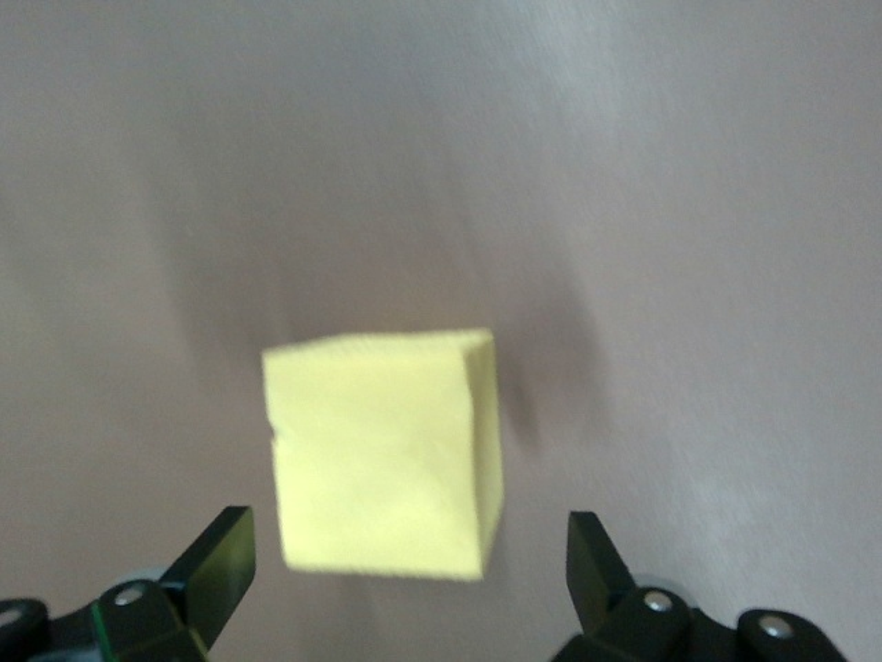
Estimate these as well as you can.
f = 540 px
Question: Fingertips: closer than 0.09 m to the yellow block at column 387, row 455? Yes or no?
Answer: yes

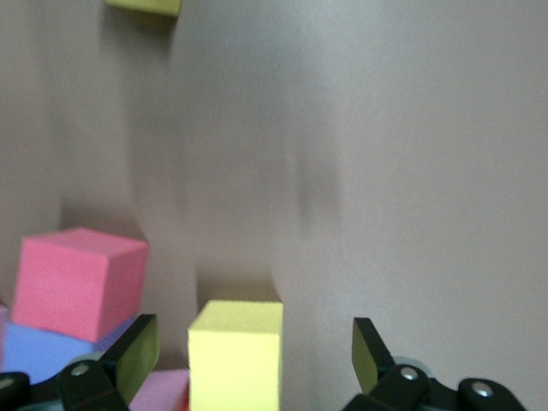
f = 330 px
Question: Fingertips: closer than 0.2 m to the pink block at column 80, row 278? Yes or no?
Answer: yes

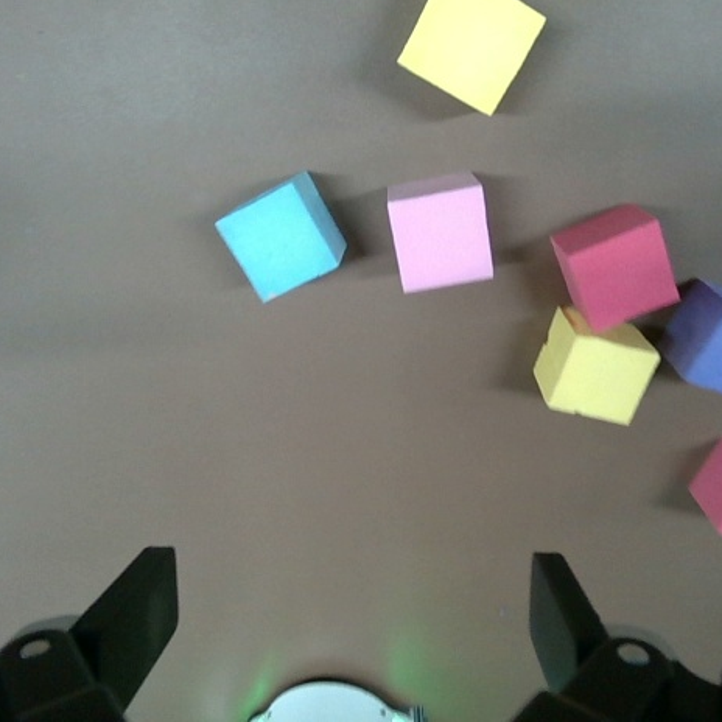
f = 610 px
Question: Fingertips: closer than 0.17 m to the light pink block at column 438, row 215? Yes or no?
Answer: no

